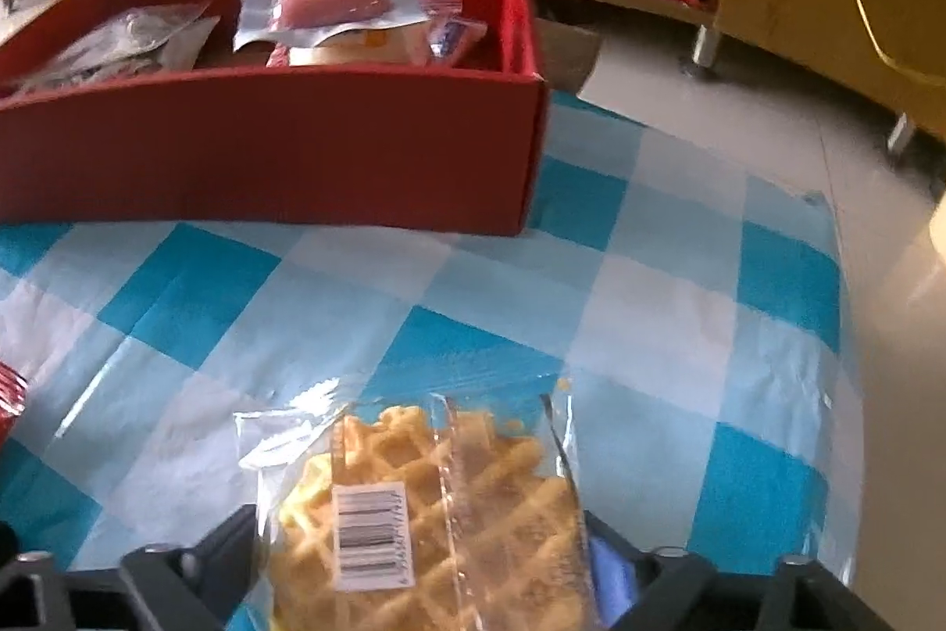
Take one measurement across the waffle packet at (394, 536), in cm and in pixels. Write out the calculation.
True size ≈ 7.3 cm
Opposite edges: (259, 553), (582, 513)
Apparent size = √((582 − 259)² + (553 − 513)²) = 325 px
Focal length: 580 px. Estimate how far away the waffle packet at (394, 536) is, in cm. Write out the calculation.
Distance from the camera = focal length × true size / apparent size = 580 × 7.3 / 325 = 13.0 cm
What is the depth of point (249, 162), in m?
0.201
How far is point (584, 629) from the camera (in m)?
0.110
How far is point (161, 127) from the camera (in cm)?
18.8
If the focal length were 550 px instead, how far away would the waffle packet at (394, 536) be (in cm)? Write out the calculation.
Distance from the camera = focal length × true size / apparent size = 550 × 7.3 / 325 = 12.4 cm
